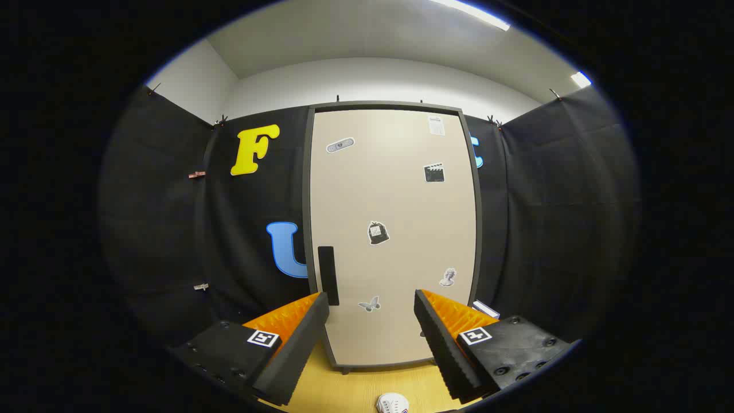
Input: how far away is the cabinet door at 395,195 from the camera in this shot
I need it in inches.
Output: approximately 13.5 inches
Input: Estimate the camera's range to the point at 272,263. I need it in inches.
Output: approximately 30.3 inches
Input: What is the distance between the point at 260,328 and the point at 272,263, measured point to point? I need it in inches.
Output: approximately 32.0 inches
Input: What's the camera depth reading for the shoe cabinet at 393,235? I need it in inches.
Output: approximately 13.4 inches
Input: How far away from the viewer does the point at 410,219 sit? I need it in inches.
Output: approximately 13.5 inches
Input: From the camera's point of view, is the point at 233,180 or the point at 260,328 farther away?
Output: the point at 233,180
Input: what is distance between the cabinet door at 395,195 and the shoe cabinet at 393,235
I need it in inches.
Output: approximately 3.3 inches
